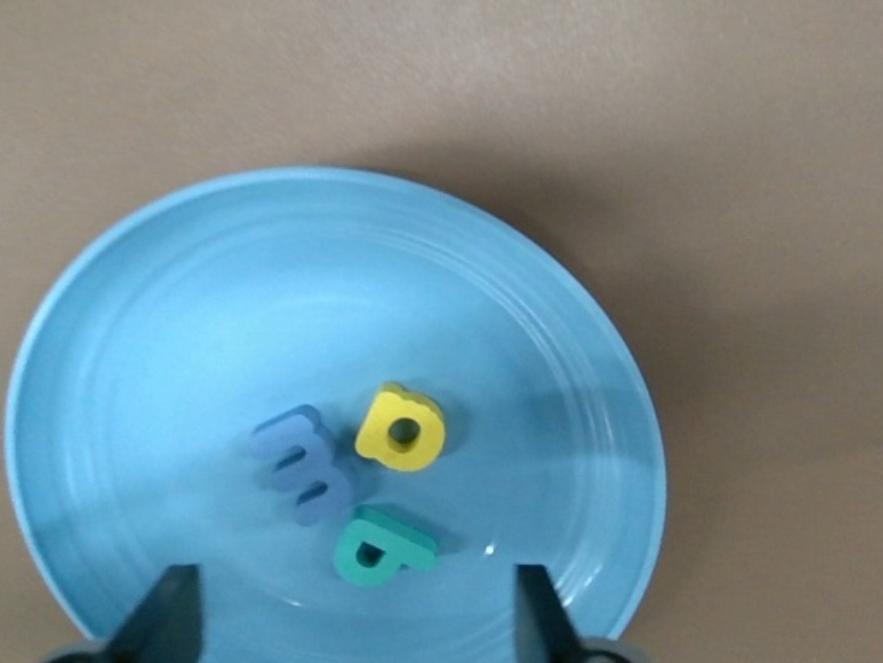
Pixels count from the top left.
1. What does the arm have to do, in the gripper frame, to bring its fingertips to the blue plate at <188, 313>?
0.054 metres to the left, then 0.066 metres up, then 0.044 metres forward
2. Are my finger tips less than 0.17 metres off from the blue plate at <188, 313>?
yes
